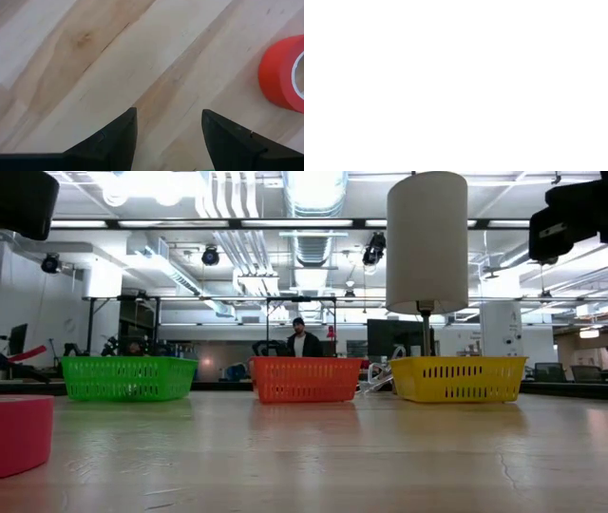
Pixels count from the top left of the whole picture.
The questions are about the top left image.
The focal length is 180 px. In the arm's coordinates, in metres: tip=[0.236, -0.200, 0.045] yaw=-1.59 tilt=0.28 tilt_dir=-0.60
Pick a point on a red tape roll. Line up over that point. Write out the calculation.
Red tape roll: at (302, 72)
Going straight down, the gripper lands at: (158, 103)
Gap right in the image ≈ 0.128 m
Gap up in the image ≈ 0.024 m
Image right, in the arm's axes = (cos(yaw), sin(yaw)) = (cos(-1.59), sin(-1.59)) = (-0.019, -1.000)
Image up, in the arm's axes = (-sin(yaw), cos(yaw)) = (1.000, -0.019)
Move = gap right × image right + gap up × image up = 0.128 × (-0.019, -1.000) + 0.024 × (1.000, -0.019) = (0.022, -0.128) m
Goal = tip + move = (0.236, -0.200) + (0.022, -0.128) = (0.258, -0.328) m
Distance to move = √(0.022² + (-0.128)²) = 0.130 m
Lined up before moving (within 0.02 m)? 0.130 ≥ 0.02, so no
